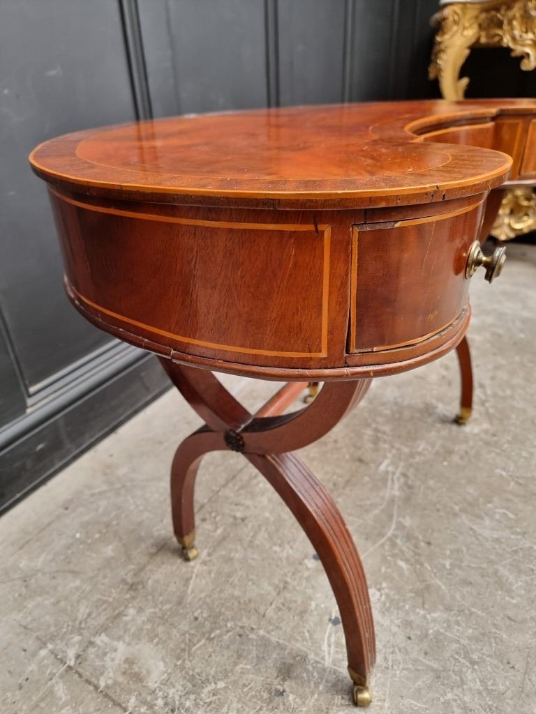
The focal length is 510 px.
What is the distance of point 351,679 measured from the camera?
1.06 metres

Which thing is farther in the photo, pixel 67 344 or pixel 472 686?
pixel 67 344

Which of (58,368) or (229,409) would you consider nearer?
(229,409)

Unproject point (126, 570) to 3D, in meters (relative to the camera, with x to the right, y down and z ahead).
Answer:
(-0.37, 0.55, 1.32)

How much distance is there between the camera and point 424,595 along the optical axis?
4.03ft

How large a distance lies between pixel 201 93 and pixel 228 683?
6.49ft

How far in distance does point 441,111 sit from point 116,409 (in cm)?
140

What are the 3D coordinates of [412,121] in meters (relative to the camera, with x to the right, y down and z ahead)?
(0.33, -0.53, 1.16)

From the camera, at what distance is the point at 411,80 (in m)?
3.49

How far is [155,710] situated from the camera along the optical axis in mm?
1019

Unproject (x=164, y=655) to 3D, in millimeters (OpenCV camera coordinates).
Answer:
(-226, 652, 1116)

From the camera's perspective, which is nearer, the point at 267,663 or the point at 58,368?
the point at 267,663

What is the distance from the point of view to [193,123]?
1.33 metres

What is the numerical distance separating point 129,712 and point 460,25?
10.9ft

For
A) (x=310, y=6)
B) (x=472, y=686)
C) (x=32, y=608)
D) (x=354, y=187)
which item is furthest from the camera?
(x=310, y=6)

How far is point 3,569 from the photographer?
4.41ft

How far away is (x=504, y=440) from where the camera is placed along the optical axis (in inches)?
68.6

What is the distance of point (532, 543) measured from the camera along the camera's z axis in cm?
136

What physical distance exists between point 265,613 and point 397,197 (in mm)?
1015

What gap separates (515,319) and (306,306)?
2.28 meters

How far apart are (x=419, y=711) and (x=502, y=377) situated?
1.41 m

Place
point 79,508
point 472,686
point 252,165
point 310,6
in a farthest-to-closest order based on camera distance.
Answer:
1. point 310,6
2. point 79,508
3. point 472,686
4. point 252,165

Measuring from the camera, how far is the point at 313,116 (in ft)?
4.69
